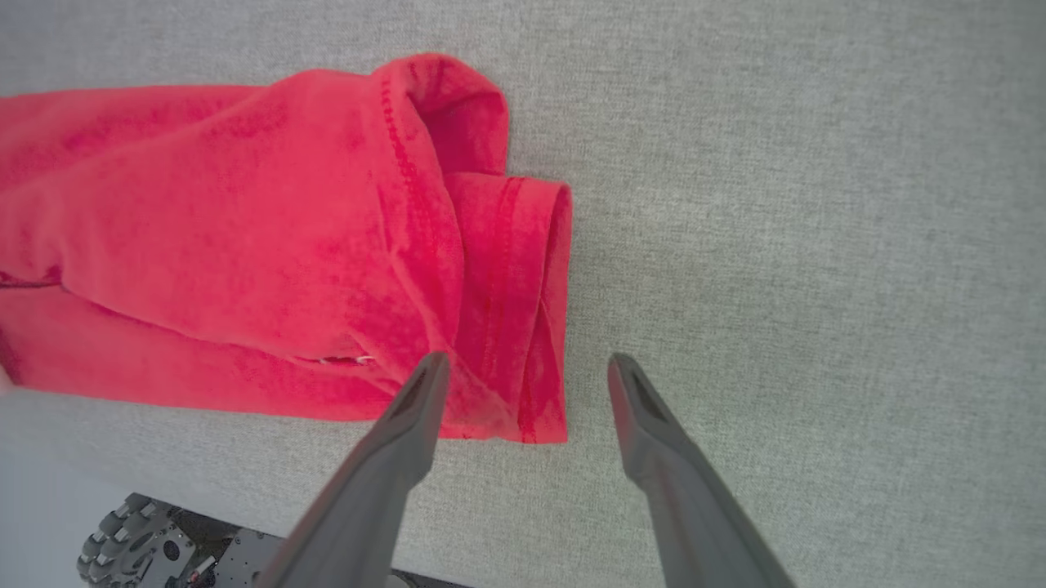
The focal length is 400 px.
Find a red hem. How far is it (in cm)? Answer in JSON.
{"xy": [523, 310], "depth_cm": 12.8}
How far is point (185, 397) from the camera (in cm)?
17.3
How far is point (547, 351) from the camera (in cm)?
13.6
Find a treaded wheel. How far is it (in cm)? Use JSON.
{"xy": [117, 547], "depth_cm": 41.5}
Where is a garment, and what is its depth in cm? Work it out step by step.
Pixel: (244, 244)
Endpoints: (280, 415), (287, 78)
Span in pixels = √((287 - 280)² + (415 - 78)²) = 337 px
Physical span ≈ 12.9 cm
Depth = focal length · physical span / span in pixels = 400 · 12.9 / 337 = 15.3 cm
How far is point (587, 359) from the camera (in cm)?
14.9
